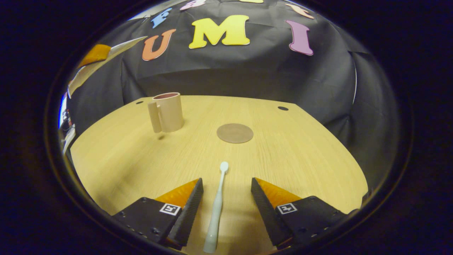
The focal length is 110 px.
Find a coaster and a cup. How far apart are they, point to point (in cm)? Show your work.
Coaster: at (234, 133), depth ≈ 28.1 cm
Cup: at (166, 112), depth ≈ 23.8 cm
Difference across the image ≈ 17.1 cm
Depth difference = 28.1 - 23.8 = 4.3 cm
Distance = √(difference across the image² + depth difference²) = √(17.1² + 4.3²) = 17.6 cm
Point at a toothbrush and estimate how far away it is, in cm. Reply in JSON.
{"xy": [217, 205], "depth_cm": 11.3}
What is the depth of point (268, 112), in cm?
41.8
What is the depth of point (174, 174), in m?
0.16
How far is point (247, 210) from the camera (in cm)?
11.2
